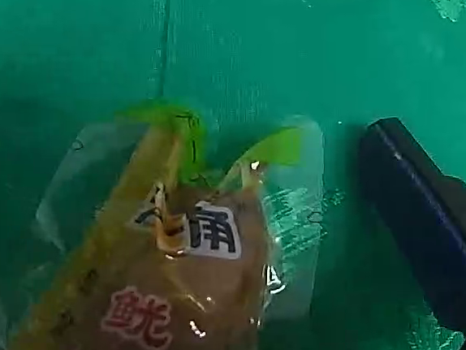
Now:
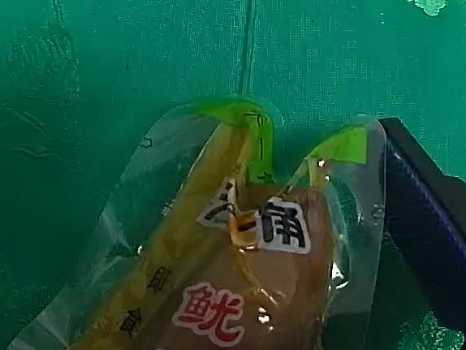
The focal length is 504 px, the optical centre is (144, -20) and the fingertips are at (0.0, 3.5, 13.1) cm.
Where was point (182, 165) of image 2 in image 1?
[113, 167]
